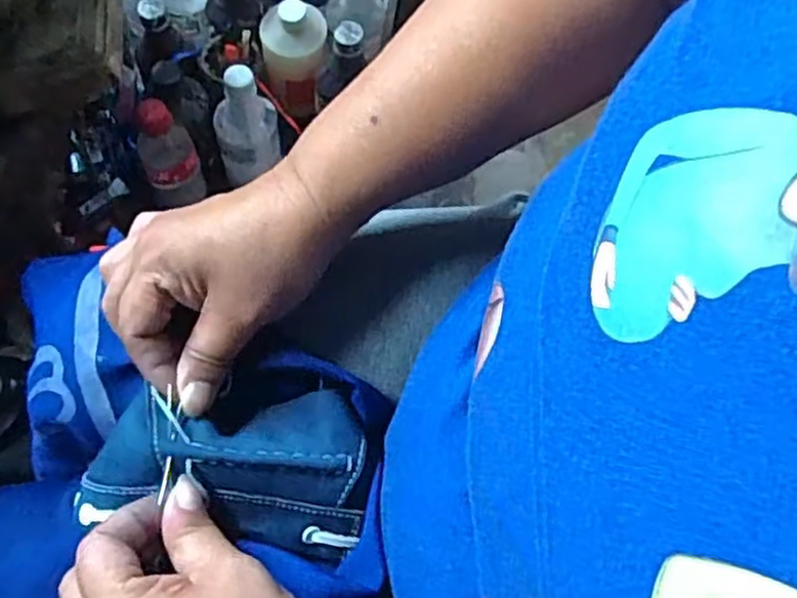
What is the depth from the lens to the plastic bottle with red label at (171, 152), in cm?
76.5
